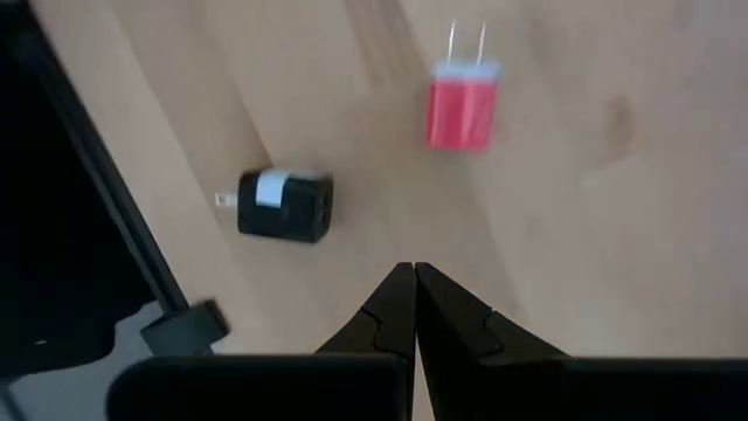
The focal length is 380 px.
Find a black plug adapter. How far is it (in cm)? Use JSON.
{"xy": [288, 206], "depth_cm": 18.1}
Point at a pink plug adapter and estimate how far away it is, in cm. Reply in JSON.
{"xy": [463, 107], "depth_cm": 15.8}
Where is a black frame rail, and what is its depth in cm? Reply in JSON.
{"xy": [112, 186], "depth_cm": 22.9}
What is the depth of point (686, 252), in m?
0.182
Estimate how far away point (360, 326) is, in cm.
6.8
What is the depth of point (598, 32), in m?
0.169
